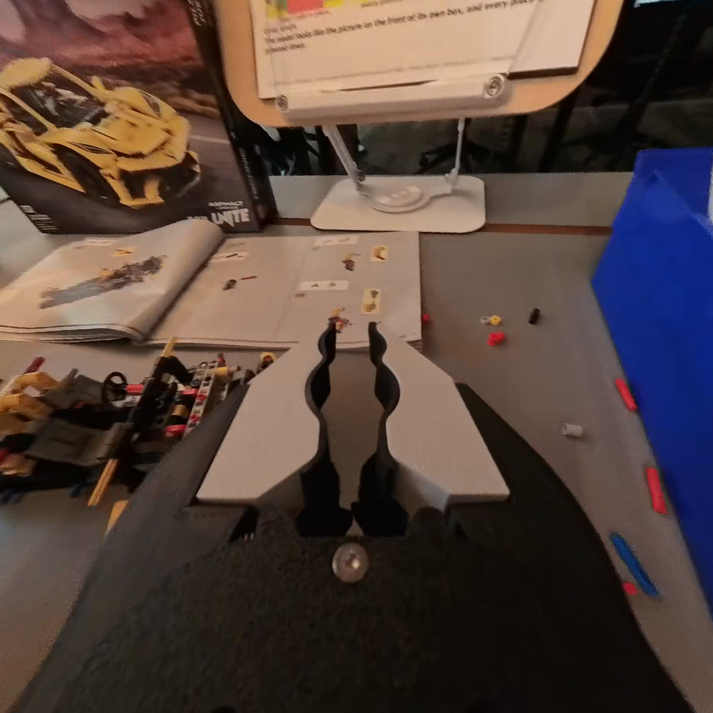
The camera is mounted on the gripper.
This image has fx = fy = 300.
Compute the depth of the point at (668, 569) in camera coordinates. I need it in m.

0.144

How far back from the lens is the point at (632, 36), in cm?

142.4

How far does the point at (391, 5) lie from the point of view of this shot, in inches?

9.7

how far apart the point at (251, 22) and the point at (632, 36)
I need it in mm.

2182

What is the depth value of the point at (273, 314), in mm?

294

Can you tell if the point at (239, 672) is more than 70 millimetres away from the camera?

No.

